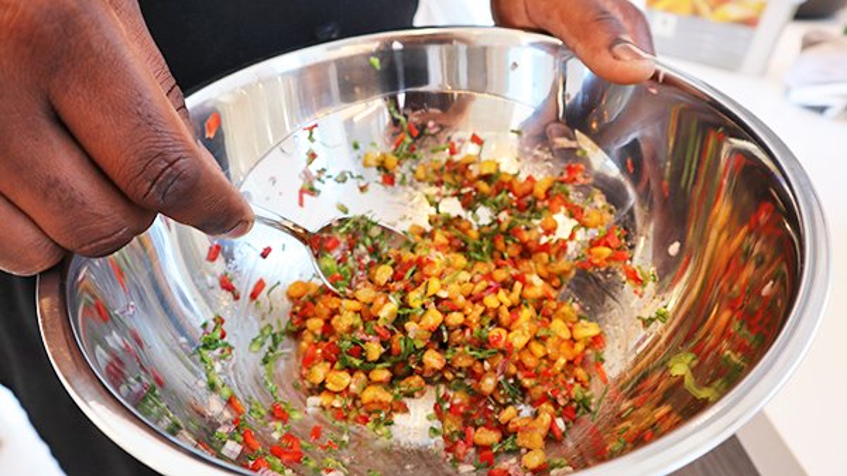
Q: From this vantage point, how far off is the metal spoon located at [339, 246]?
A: about 0.536 metres
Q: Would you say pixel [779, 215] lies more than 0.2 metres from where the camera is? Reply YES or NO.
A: YES
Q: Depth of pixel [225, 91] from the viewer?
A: about 0.519 metres
